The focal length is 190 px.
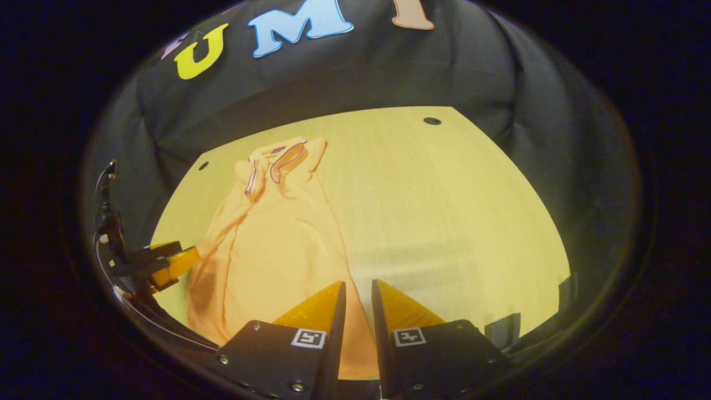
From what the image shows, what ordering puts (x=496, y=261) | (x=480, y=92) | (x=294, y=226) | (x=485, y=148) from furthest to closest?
1. (x=480, y=92)
2. (x=485, y=148)
3. (x=294, y=226)
4. (x=496, y=261)

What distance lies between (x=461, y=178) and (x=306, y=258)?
0.32m

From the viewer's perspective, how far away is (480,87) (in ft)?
1.37

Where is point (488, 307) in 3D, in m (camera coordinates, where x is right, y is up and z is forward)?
(0.175, -0.160, 0.151)

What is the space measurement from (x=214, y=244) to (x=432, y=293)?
0.38 metres

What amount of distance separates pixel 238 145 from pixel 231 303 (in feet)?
2.13

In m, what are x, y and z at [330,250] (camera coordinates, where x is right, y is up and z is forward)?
(-0.035, -0.081, 0.249)

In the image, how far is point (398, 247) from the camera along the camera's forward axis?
0.24 m

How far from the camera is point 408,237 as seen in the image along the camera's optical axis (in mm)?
249

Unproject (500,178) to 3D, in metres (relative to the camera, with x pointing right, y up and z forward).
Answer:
(0.295, 0.053, 0.287)

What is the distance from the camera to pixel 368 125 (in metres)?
0.50

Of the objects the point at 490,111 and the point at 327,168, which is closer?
the point at 327,168

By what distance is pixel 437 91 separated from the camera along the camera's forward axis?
0.50 m

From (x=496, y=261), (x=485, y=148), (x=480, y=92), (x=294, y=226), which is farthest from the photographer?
(x=480, y=92)

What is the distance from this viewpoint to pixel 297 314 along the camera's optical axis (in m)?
0.09

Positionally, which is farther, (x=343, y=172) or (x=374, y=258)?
(x=343, y=172)

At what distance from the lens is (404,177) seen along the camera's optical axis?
0.33 metres

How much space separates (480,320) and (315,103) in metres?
0.78

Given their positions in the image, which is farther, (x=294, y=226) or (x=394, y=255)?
(x=294, y=226)

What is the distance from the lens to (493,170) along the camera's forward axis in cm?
30.4

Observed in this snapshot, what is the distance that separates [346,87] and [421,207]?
536mm

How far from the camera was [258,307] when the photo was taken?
0.638 feet

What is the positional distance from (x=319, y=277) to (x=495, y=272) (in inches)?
9.77
